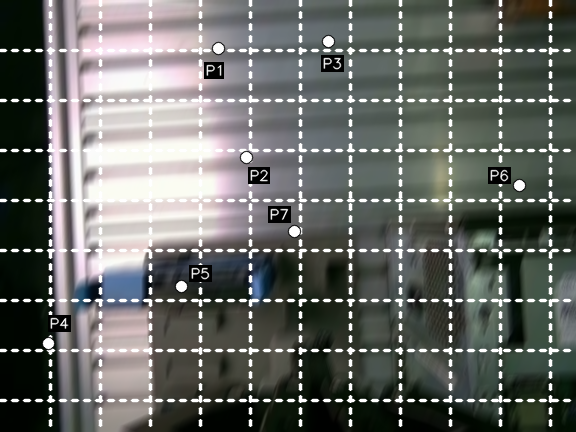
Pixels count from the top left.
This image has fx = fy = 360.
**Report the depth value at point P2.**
Roughly 15 inches from the viewpoint.

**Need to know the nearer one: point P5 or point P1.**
Point P5.

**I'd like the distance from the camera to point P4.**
Close to 46 inches.

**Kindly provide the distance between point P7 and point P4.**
Just about 48 inches.

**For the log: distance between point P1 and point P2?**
I'd say 5 inches.

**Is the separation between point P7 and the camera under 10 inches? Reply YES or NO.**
NO

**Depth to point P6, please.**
I'd estimate 15 inches.

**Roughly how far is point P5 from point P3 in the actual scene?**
Just about 12 inches.

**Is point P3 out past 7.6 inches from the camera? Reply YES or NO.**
YES

